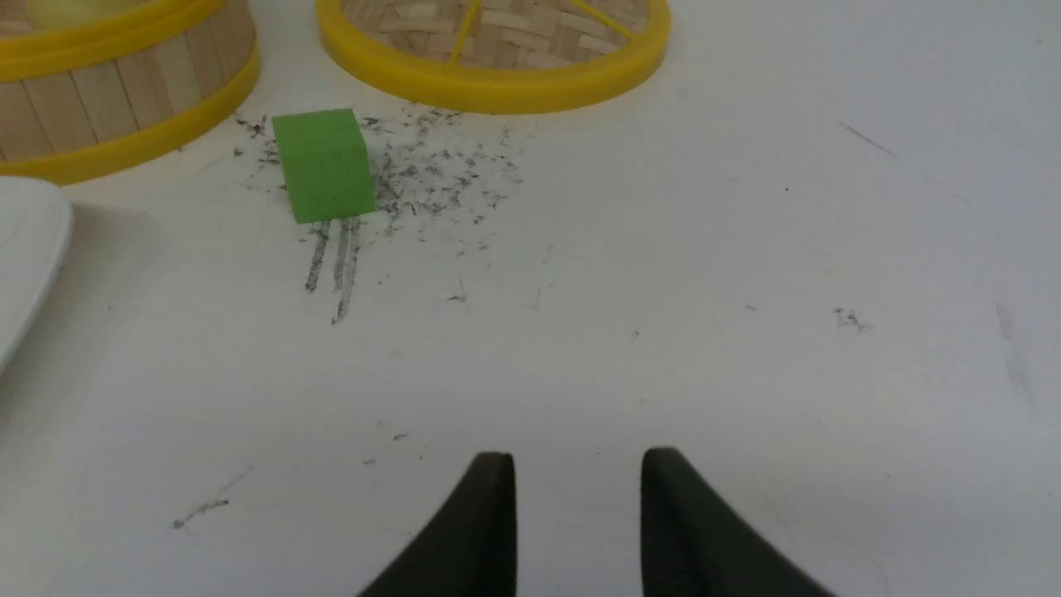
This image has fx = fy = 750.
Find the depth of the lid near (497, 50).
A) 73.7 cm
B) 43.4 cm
B
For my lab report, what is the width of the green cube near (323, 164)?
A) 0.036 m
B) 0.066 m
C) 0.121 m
A
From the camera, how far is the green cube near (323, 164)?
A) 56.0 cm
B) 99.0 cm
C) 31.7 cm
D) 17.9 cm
C
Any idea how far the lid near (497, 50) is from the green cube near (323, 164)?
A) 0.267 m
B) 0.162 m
B
